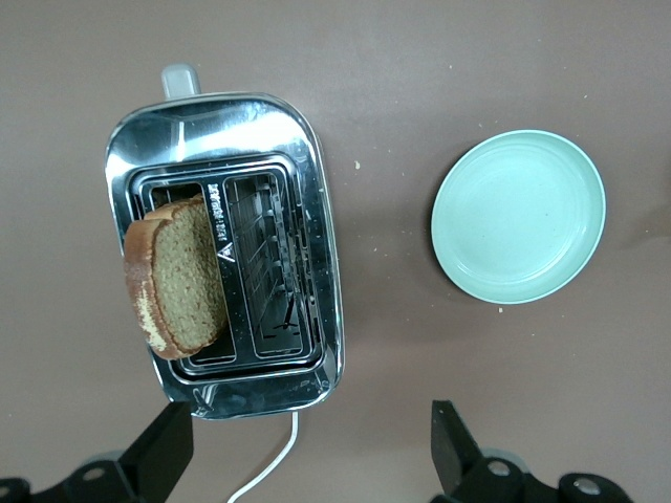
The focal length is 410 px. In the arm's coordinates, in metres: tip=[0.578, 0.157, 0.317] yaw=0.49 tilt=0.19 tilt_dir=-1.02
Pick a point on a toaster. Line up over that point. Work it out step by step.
Toaster: at (241, 149)
Going straight down, the gripper lands at: (322, 288)
Error right in the image ≈ -0.051 m
Error up in the image ≈ 0.101 m
Image right, in the arm's axes = (cos(yaw), sin(yaw)) = (cos(0.49), sin(0.49)) = (0.882, 0.471)
Image up, in the arm's axes = (-sin(yaw), cos(yaw)) = (-0.471, 0.882)
Move = error right × image right + error up × image up = -0.051 × (0.882, 0.471) + 0.101 × (-0.471, 0.882) = (-0.093, 0.065) m
Goal = tip + move = (0.578, 0.157) + (-0.093, 0.065) = (0.485, 0.222) m
Length of the move = √((-0.093)² + 0.065²) = 0.113 m
Lined up already (within 0.02 m)? 0.113 ≥ 0.02, so no
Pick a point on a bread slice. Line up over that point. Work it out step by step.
Bread slice: at (173, 278)
Going straight down, the gripper lands at: (322, 288)
Error right in the image ≈ -0.096 m
Error up in the image ≈ 0.020 m
Image right, in the arm's axes = (cos(yaw), sin(yaw)) = (cos(0.49), sin(0.49)) = (0.882, 0.471)
Image up, in the arm's axes = (-sin(yaw), cos(yaw)) = (-0.471, 0.882)
Move = error right × image right + error up × image up = -0.096 × (0.882, 0.471) + 0.020 × (-0.471, 0.882) = (-0.094, -0.028) m
Goal = tip + move = (0.578, 0.157) + (-0.094, -0.028) = (0.484, 0.129) m
Length of the move = √((-0.094)² + (-0.028)²) = 0.098 m
Lined up already (within 0.02 m)? 0.098 ≥ 0.02, so no
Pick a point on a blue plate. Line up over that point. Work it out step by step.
Blue plate: at (518, 219)
Going straight down, the gripper lands at: (322, 288)
Error right in the image ≈ 0.226 m
Error up in the image ≈ 0.012 m
Image right, in the arm's axes = (cos(yaw), sin(yaw)) = (cos(0.49), sin(0.49)) = (0.882, 0.471)
Image up, in the arm's axes = (-sin(yaw), cos(yaw)) = (-0.471, 0.882)
Move = error right × image right + error up × image up = 0.226 × (0.882, 0.471) + 0.012 × (-0.471, 0.882) = (0.194, 0.117) m
Goal = tip + move = (0.578, 0.157) + (0.194, 0.117) = (0.772, 0.274) m
Length of the move = √(0.194² + 0.117²) = 0.227 m
Lined up already (within 0.02 m)? 0.227 ≥ 0.02, so no
